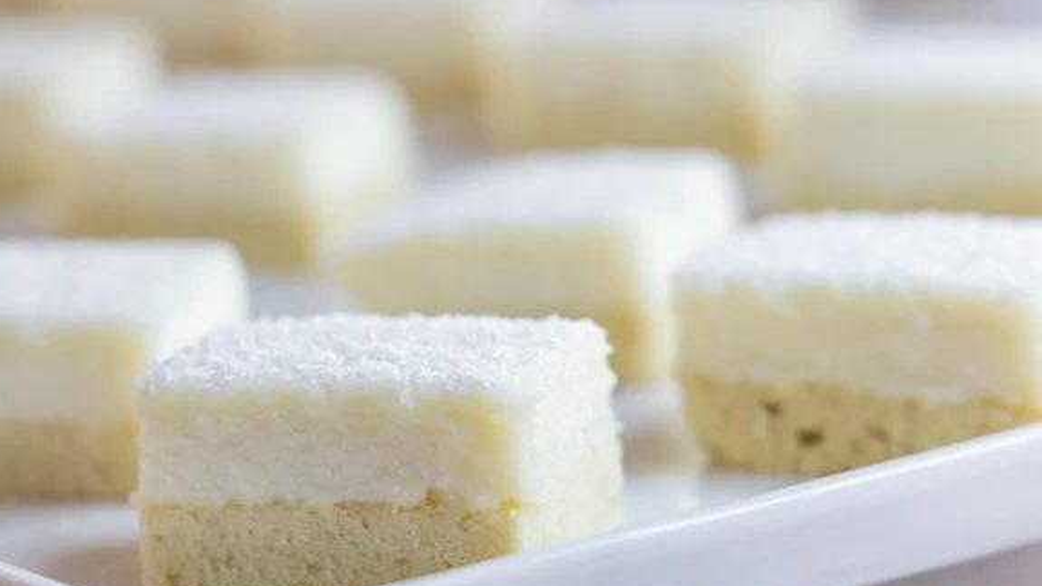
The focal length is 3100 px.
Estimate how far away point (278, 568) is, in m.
0.34
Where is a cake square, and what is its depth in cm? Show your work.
Location: (370, 452)
Edge pixels: (142, 481), (613, 416)
Span in pixels = sqrt((613 - 142)^2 + (481 - 416)^2) = 475 px
Actual span ≈ 5.2 cm
Distance from the camera = focal length * actual span / span in pixels = 3100 * 5.2 / 475 = 33.9 cm
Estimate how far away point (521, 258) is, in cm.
42.4
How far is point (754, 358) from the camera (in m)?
0.38
